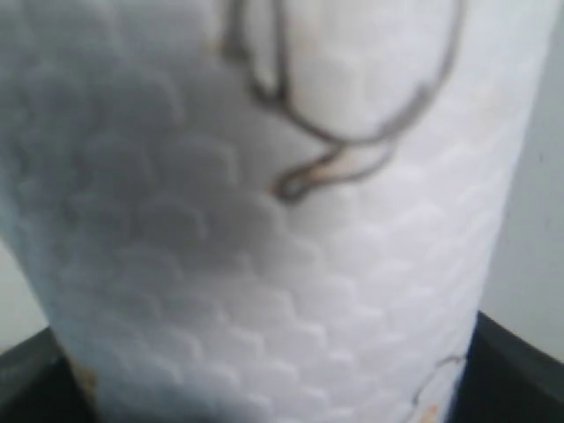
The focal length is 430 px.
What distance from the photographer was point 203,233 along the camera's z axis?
5.0cm

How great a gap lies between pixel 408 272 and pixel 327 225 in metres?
0.014

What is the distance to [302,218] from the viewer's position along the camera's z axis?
0.165 feet

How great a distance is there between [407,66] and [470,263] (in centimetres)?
3.2

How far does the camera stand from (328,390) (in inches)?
2.36

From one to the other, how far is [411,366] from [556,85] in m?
0.449

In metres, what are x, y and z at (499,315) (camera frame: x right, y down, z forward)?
(0.263, 0.146, 0.528)

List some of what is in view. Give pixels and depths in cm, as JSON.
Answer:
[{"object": "embossed paper", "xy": [265, 221], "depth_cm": 5.0}]

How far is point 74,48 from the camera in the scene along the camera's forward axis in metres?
0.043

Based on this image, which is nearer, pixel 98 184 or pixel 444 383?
pixel 98 184

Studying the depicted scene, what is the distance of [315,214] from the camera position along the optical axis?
0.164ft

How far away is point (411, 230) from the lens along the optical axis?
0.178ft

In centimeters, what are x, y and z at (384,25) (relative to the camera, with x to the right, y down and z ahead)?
(1.0, -1.7, 4.3)

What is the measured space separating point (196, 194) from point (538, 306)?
0.542 meters

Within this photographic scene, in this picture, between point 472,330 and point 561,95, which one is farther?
point 561,95

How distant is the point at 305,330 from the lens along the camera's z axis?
0.056 meters

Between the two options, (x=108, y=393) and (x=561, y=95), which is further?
(x=561, y=95)

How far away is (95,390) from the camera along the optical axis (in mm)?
66
